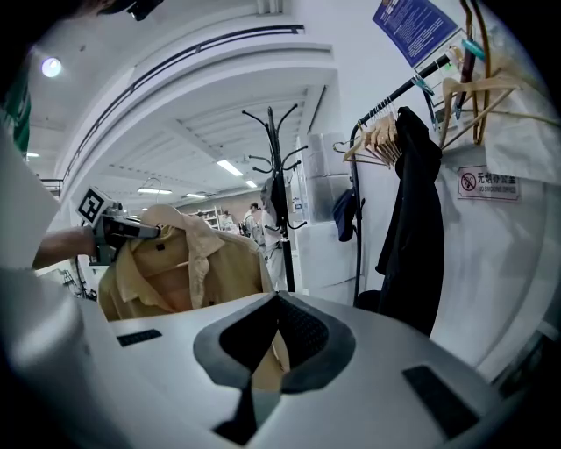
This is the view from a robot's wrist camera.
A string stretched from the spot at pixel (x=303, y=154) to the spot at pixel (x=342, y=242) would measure six hundred ninety-six millimetres.
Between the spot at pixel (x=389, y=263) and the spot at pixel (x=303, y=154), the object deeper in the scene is the spot at pixel (x=303, y=154).
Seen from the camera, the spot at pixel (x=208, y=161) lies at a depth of two thousand seven hundred seventy-one millimetres.
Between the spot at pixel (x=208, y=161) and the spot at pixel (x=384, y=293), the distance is three thousand six hundred forty-eight millimetres.
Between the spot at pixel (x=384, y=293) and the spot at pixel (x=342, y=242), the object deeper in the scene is the spot at pixel (x=342, y=242).
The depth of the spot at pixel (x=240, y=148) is two thousand six hundred fourteen millimetres.
